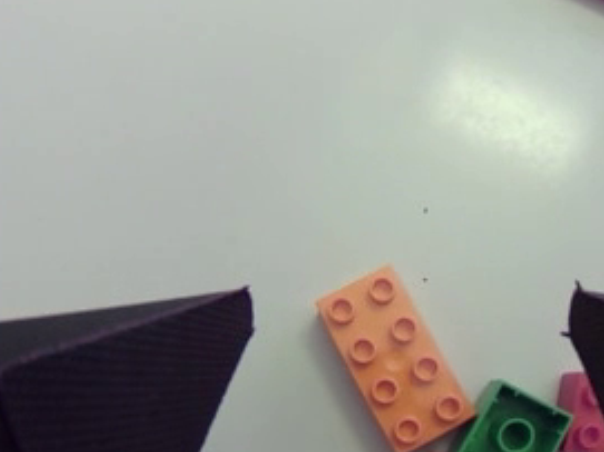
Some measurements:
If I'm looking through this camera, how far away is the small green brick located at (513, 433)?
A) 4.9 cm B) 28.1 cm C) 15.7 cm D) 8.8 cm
C) 15.7 cm
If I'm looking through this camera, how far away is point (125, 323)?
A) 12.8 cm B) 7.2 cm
B) 7.2 cm
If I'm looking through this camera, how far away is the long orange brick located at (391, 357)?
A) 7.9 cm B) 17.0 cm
B) 17.0 cm
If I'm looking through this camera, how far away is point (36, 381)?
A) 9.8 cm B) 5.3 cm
B) 5.3 cm
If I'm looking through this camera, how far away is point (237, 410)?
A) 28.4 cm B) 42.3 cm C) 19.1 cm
C) 19.1 cm
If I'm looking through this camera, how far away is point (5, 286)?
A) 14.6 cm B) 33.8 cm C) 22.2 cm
C) 22.2 cm
